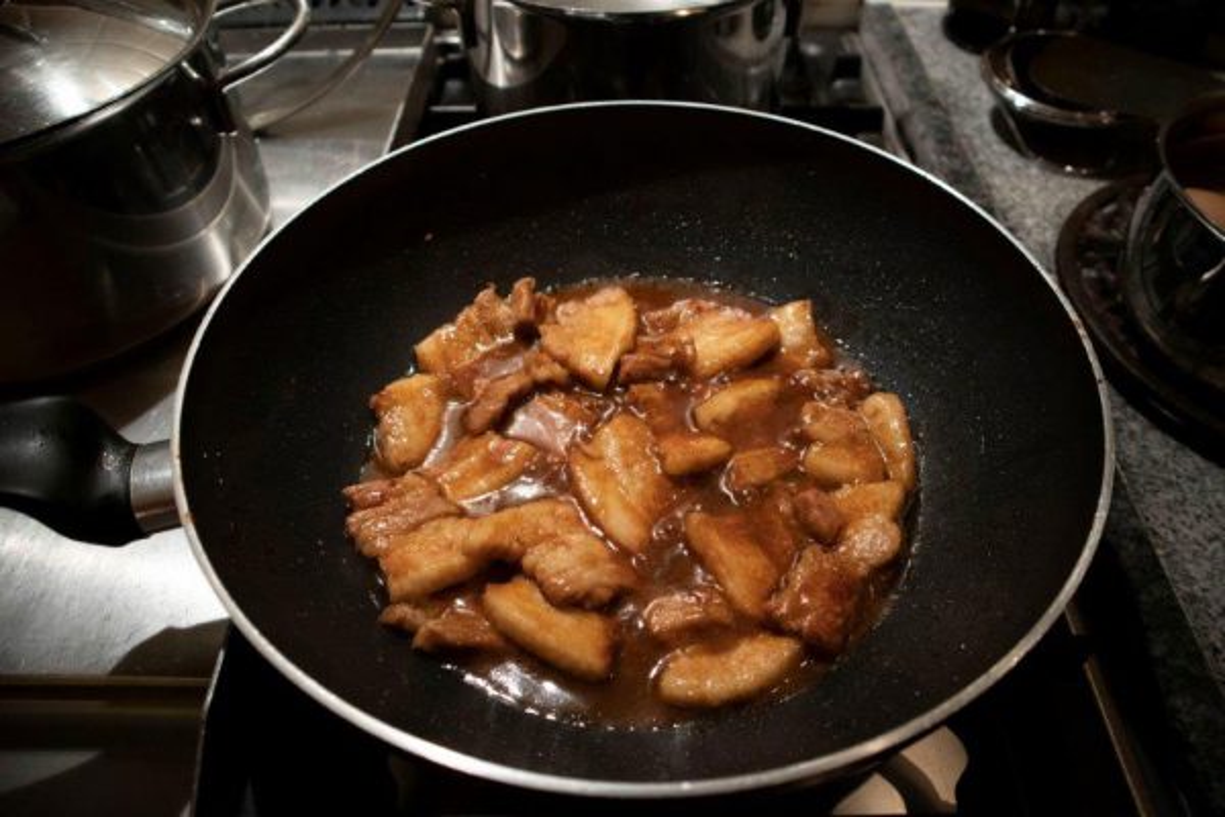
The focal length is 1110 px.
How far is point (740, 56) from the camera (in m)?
0.438
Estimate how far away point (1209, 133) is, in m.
0.407
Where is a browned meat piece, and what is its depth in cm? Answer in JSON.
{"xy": [727, 670], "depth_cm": 33.3}
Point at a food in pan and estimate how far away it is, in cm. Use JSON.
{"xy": [635, 499], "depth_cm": 37.4}
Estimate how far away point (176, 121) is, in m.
0.381
